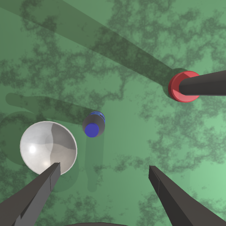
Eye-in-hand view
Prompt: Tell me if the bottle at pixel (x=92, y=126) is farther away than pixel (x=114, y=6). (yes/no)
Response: no

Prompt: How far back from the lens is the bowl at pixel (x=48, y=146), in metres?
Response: The depth is 0.392 m.

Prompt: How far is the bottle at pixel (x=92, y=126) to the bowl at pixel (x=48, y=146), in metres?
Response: It's about 0.234 m.

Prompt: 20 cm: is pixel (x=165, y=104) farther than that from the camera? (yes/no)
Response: yes

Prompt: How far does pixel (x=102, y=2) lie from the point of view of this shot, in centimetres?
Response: About 35.0 cm.

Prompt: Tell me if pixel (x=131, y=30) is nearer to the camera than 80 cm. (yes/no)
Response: yes

